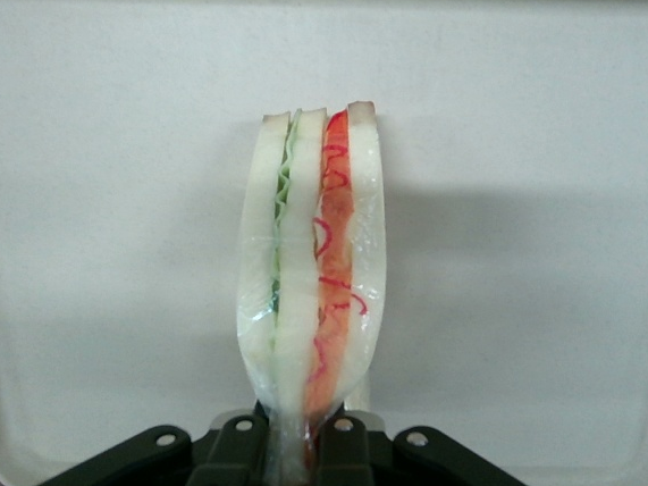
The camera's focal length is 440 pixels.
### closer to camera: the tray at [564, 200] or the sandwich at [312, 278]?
sandwich

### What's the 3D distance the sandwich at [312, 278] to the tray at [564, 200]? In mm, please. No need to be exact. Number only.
136

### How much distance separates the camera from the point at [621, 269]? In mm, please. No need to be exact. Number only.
213

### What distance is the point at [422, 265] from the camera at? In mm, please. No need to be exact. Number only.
216

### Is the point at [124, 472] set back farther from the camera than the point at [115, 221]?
No.

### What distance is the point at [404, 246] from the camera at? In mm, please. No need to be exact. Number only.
213

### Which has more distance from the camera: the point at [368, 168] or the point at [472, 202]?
point at [472, 202]

